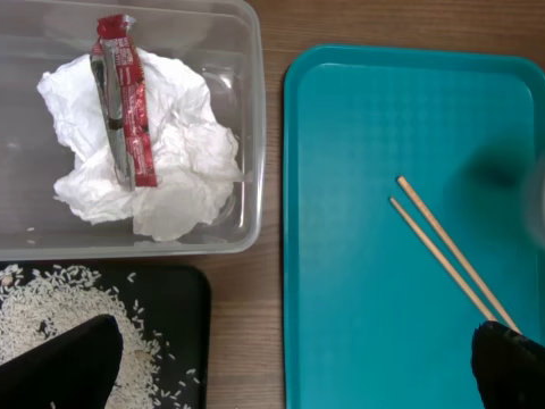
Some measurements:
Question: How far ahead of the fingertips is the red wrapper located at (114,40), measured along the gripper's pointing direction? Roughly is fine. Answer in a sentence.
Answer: Moving straight along its axis, the tool tip reaches the level of the red wrapper located at (114,40) after 20 centimeters.

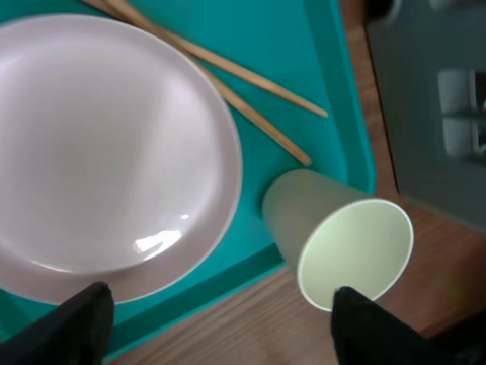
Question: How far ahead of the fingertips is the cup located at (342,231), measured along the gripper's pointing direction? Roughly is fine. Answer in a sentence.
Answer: Moving straight along its axis, the tool tip reaches the level of the cup located at (342,231) after 11 centimeters.

